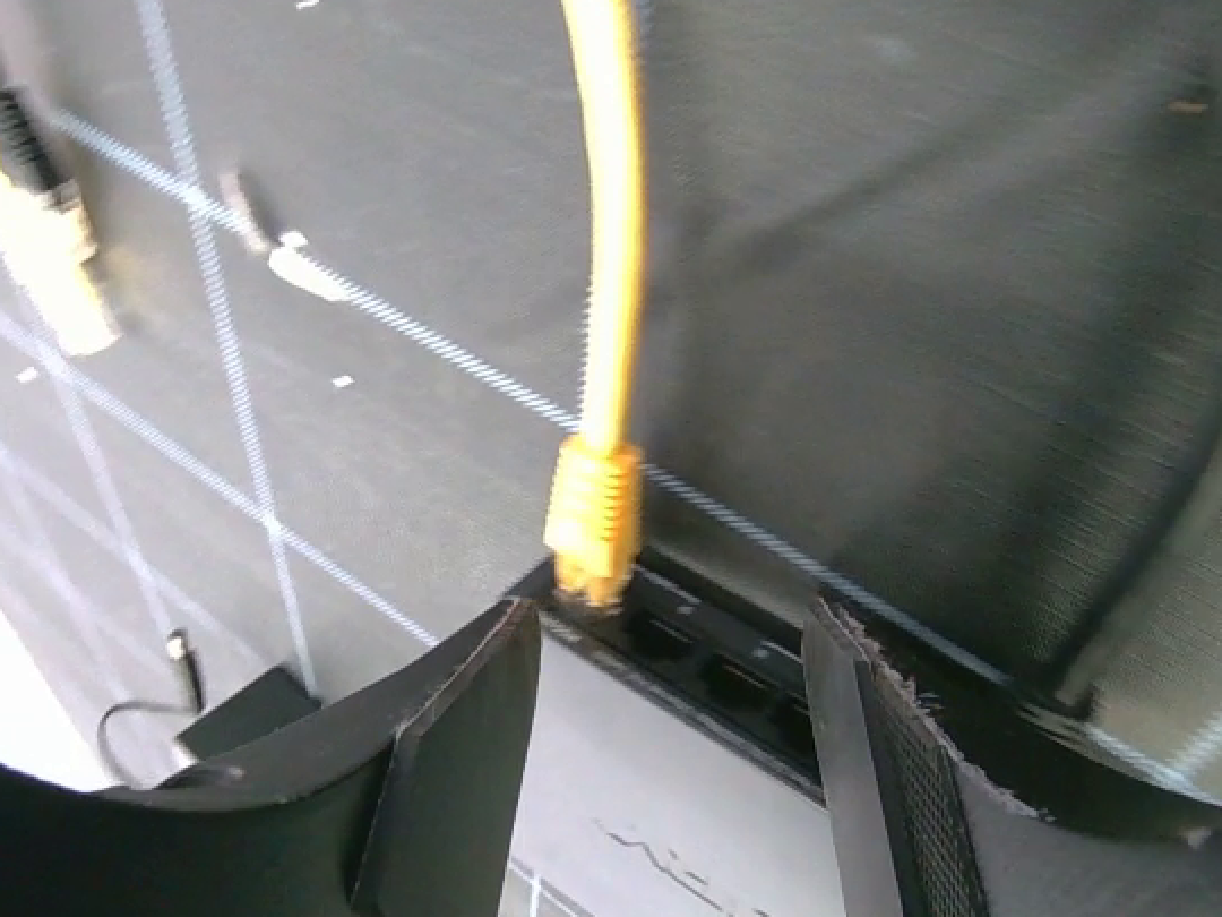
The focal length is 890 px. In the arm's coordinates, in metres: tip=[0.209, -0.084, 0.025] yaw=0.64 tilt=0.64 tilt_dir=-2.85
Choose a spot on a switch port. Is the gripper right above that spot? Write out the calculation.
Switch port: at (589, 610)
Spot straight below the gripper: (719, 568)
Offset right in the picture ≈ -0.016 m
Offset up in the picture ≈ -0.006 m
Picture right, in the arm's axes = (cos(yaw), sin(yaw)) = (cos(0.64), sin(0.64)) = (0.802, 0.597)
Picture up, in the arm's axes = (-sin(yaw), cos(yaw)) = (-0.597, 0.802)
Move = offset right × picture right + offset up × picture up = -0.016 × (0.802, 0.597) + (-0.006) × (-0.597, 0.802) = (-0.009, -0.014) m
New position = tip + move = (0.209, -0.084) + (-0.009, -0.014) = (0.200, -0.098) m
Length of the move = √((-0.009)² + (-0.014)²) = 0.017 m
Lined up (within 0.02 m)? 0.017 < 0.02, so yes
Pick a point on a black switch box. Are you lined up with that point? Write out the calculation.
Black switch box: at (686, 872)
Spot straight below the gripper: (719, 568)
Offset right in the picture ≈ 0.010 m, after correcting for the viewing angle (in raw pixels, the point is left of the landing spot)
Offset up in the picture ≈ -0.059 m
Picture right, in the arm's axes = (cos(yaw), sin(yaw)) = (cos(0.64), sin(0.64)) = (0.802, 0.597)
Picture up, in the arm's axes = (-sin(yaw), cos(yaw)) = (-0.597, 0.802)
Move = offset right × picture right + offset up × picture up = 0.010 × (0.802, 0.597) + (-0.059) × (-0.597, 0.802) = (0.043, -0.041) m
New position = tip + move = (0.209, -0.084) + (0.043, -0.041) = (0.252, -0.125) m
Length of the move = √(0.043² + (-0.041)²) = 0.059 m
Lined up (within 0.02 m)? 0.059 ≥ 0.02, so no
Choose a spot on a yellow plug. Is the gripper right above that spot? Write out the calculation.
Yellow plug: at (589, 524)
Spot straight below the gripper: (719, 568)
Offset right in the picture ≈ -0.013 m
Offset up in the picture ≈ 0.016 m
Picture right, in the arm's axes = (cos(yaw), sin(yaw)) = (cos(0.64), sin(0.64)) = (0.802, 0.597)
Picture up, in the arm's axes = (-sin(yaw), cos(yaw)) = (-0.597, 0.802)
Move = offset right × picture right + offset up × picture up = -0.013 × (0.802, 0.597) + 0.016 × (-0.597, 0.802) = (-0.020, 0.005) m
New position = tip + move = (0.209, -0.084) + (-0.020, 0.005) = (0.189, -0.079) m
Length of the move = √((-0.020)² + 0.005²) = 0.021 m
Lined up (within 0.02 m)? 0.021 ≥ 0.02, so no
